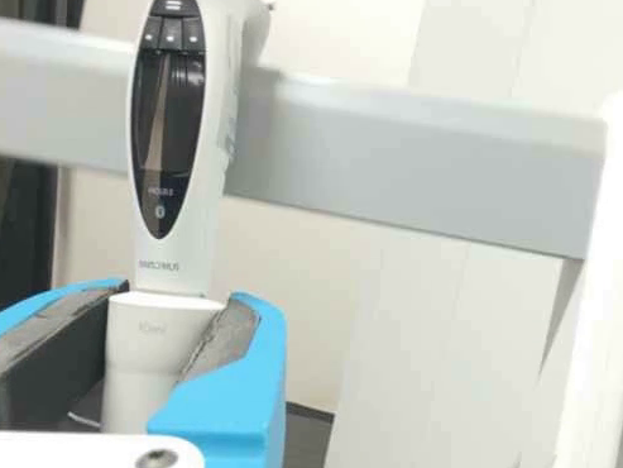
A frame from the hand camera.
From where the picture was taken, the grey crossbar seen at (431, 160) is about 0.201m away.
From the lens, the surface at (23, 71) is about 0.226m away.
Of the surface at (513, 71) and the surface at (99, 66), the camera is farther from the surface at (513, 71).
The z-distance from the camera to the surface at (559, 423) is 0.185m.
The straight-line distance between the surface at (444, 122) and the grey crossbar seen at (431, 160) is 0.014m.
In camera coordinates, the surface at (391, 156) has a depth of 0.203m.
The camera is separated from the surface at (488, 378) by 0.305m.
